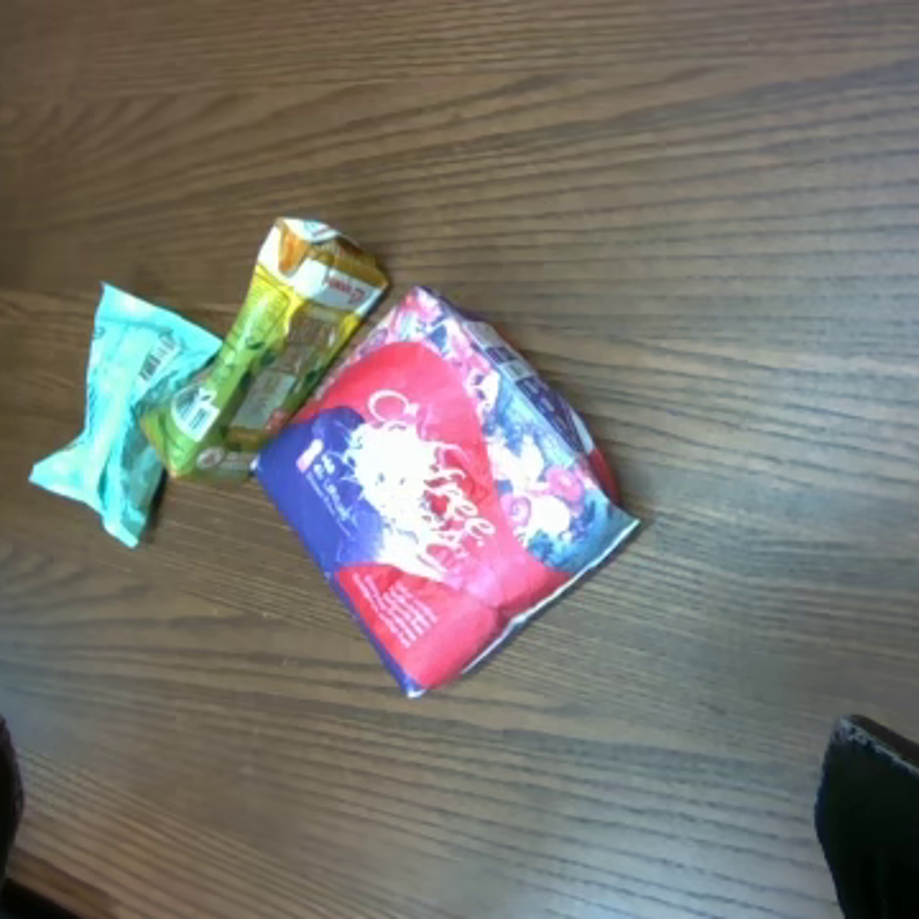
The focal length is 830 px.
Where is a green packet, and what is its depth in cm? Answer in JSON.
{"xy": [315, 292], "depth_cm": 37.9}
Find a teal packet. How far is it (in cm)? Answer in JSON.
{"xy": [151, 345], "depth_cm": 44.8}
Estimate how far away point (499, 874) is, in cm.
37.5
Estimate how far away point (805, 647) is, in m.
0.33
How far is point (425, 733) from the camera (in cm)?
39.6
